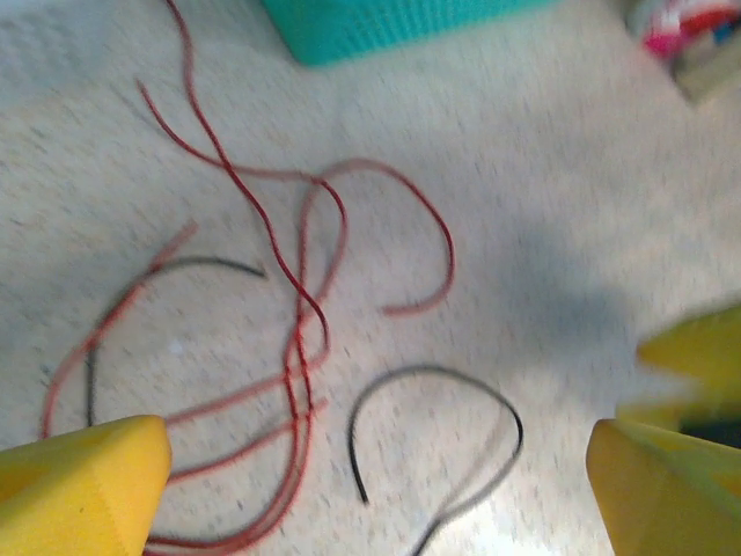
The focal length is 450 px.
(1) Suppose the white basket at column 52, row 39 gets flicked horizontally so it leaves the picture as soon as possible. Does it go left or right? Format: JSON
Solution: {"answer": "left"}
(2) For the shortest reach from an image edge to the white basket at column 52, row 39, should the arm enter from the left or right edge? Format: JSON
Solution: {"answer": "left"}
